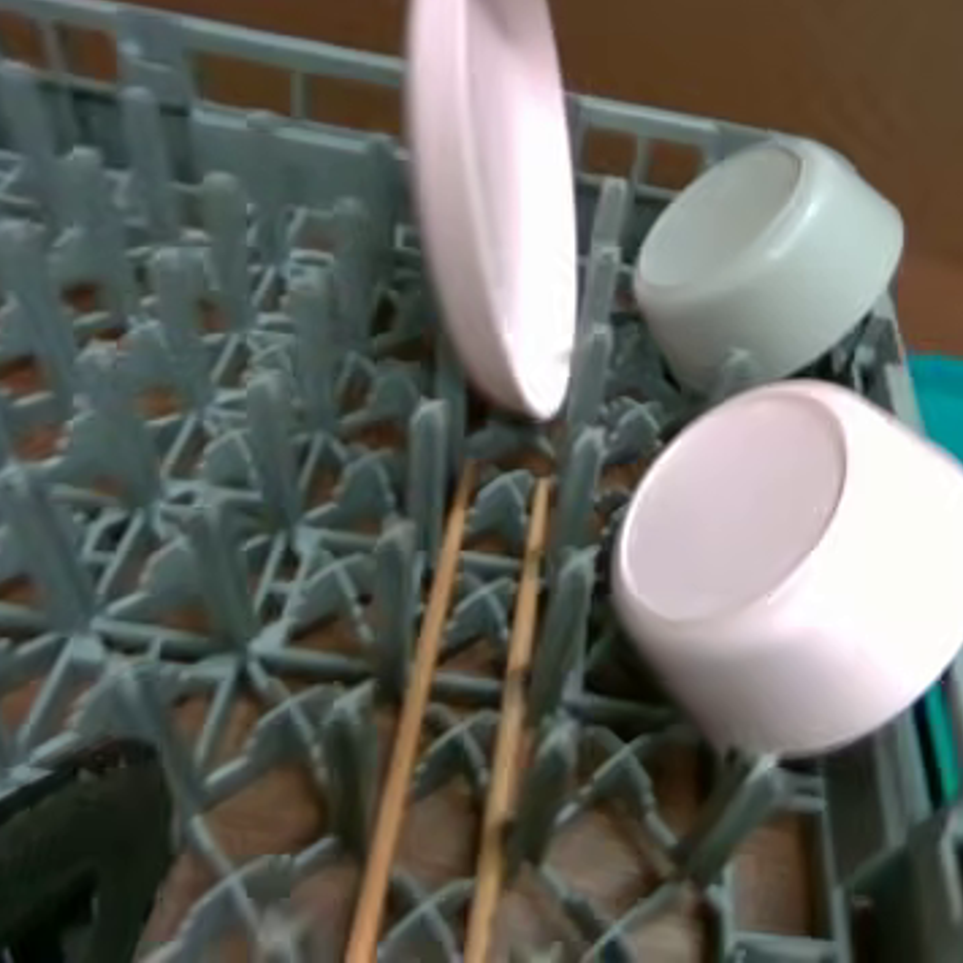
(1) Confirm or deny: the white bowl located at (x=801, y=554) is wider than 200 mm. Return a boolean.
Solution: False
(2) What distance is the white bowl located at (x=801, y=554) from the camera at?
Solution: Roughly 231 mm from the viewpoint.
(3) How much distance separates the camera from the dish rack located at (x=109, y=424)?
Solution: 304 mm or so.
